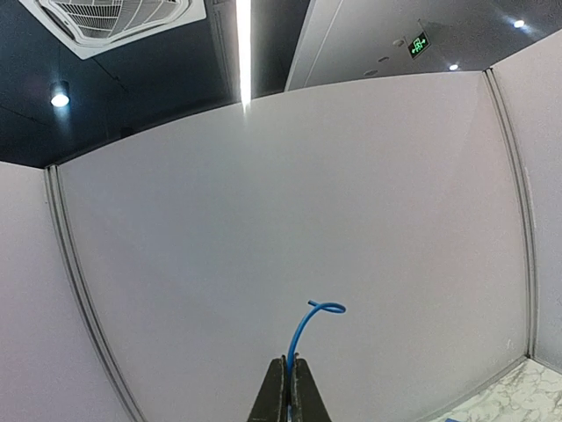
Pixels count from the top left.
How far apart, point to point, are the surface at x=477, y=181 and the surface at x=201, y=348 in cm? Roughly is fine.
approx. 81 centimeters

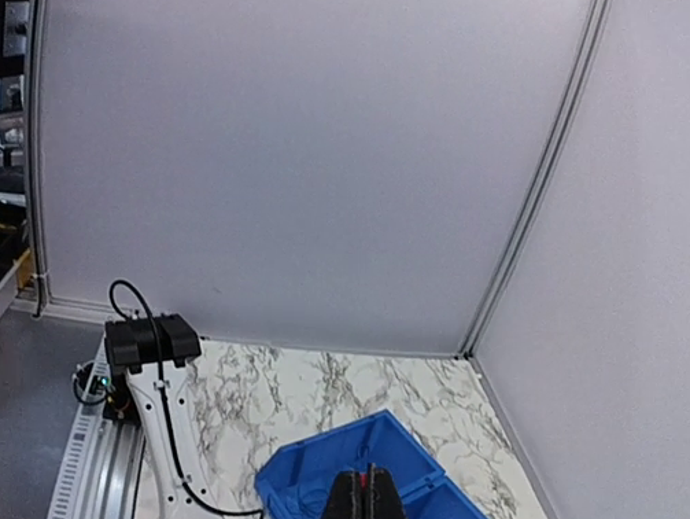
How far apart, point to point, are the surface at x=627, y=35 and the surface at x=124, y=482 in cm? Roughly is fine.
approx. 117 centimeters

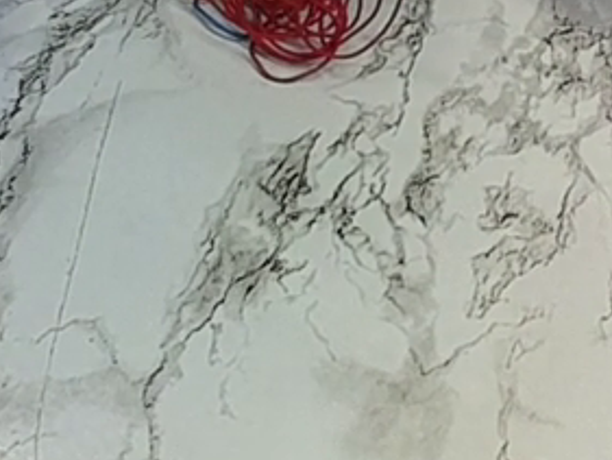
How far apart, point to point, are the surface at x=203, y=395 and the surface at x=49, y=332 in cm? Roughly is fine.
approx. 6 centimeters

